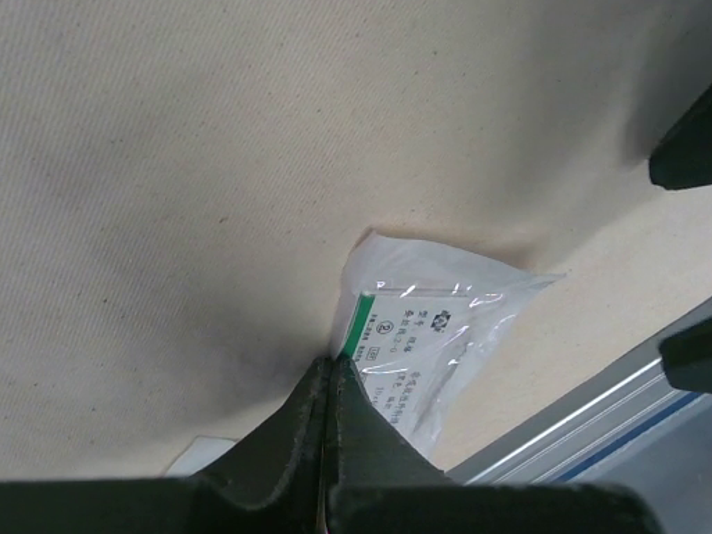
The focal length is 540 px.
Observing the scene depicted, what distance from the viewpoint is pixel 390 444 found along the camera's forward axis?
0.285 ft

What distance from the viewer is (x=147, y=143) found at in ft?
0.301

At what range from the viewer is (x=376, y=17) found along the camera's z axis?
0.304 feet

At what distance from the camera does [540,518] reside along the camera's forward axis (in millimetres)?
32

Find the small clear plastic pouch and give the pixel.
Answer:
[432,340]

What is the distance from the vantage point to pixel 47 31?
77 mm

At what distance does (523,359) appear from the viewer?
18.3 cm

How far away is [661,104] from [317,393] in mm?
108

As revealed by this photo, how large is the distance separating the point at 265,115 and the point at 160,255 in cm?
3.5

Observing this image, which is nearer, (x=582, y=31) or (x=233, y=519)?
(x=233, y=519)

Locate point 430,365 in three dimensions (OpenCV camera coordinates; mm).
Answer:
(22, 29, 160)

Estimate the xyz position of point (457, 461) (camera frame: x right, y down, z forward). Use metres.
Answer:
(0.040, 0.077, 0.212)

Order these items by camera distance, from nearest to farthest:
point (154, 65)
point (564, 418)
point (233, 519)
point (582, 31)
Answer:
1. point (233, 519)
2. point (154, 65)
3. point (582, 31)
4. point (564, 418)

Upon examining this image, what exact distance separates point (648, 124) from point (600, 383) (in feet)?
0.420

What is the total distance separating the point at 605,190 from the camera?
14.4 centimetres

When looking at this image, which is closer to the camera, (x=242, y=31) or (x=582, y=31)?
(x=242, y=31)

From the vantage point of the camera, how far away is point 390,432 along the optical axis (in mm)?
93

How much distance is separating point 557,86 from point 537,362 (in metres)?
0.104
